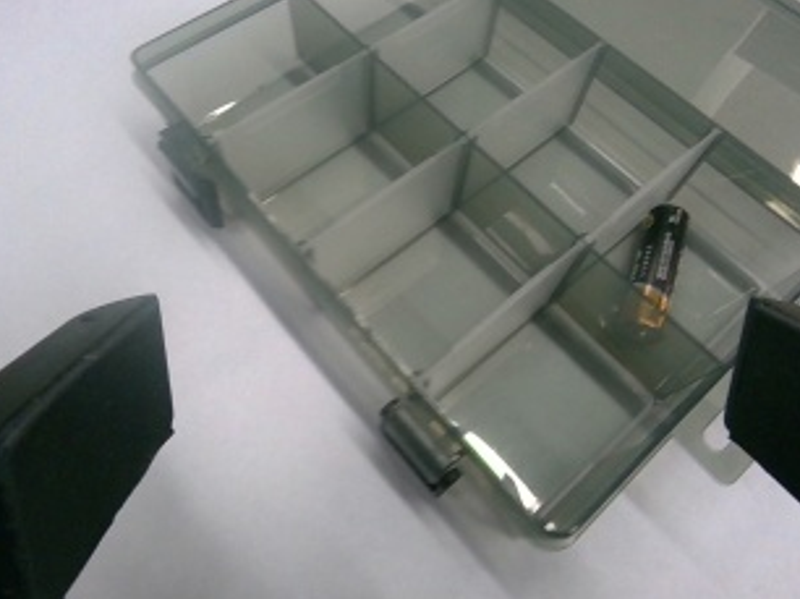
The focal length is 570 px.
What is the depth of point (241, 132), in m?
0.177
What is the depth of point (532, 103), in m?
0.188
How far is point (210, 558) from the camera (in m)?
0.163
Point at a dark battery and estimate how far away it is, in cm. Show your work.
Pixel: (654, 262)
Edge pixels: (634, 267), (675, 276)
Size in the image = √((675 − 634)² + (276 − 267)²) = 42 px
Physical size ≈ 1.3 cm
Distance from the camera = focal length × physical size ÷ size in the image = 570 × 1.3 ÷ 42 = 17.6 cm
